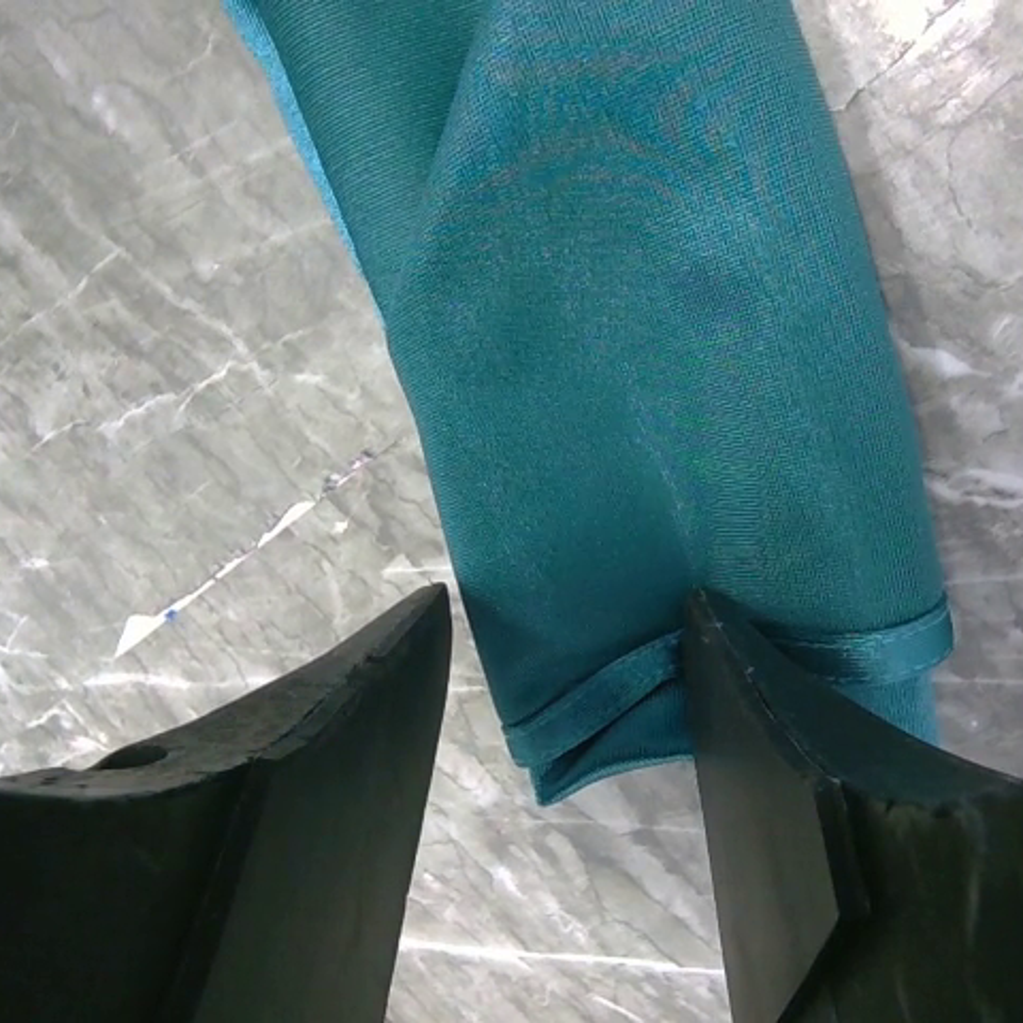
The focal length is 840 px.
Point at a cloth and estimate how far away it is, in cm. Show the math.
Position in the image: (593, 201)
Opposite edges: (419, 426), (872, 268)
Size in pixels = √((872 - 419)² + (426 - 268)²) = 480 px
True size ≈ 7.5 cm
Distance = focal length · true size / size in pixels = 840 · 7.5 / 480 = 13.1 cm
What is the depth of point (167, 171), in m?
0.164
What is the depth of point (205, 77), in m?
0.154
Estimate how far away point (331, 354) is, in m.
0.167
